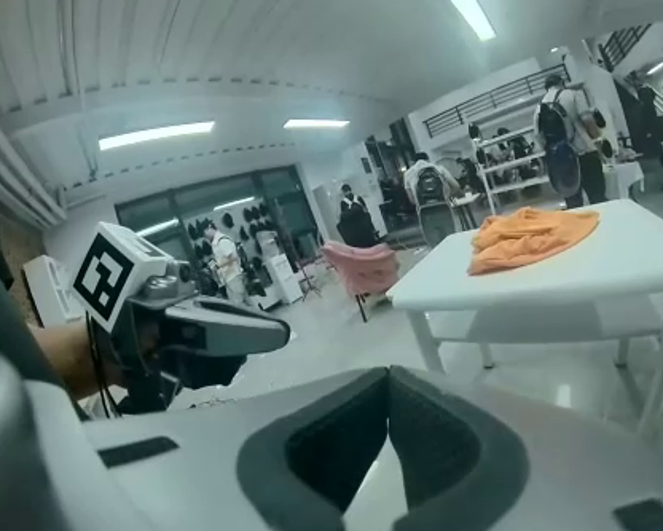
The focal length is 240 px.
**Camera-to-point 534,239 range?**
I'd estimate 0.47 m.

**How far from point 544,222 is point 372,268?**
1.78 m

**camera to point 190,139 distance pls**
About 3.00 m.

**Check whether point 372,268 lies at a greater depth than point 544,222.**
Yes

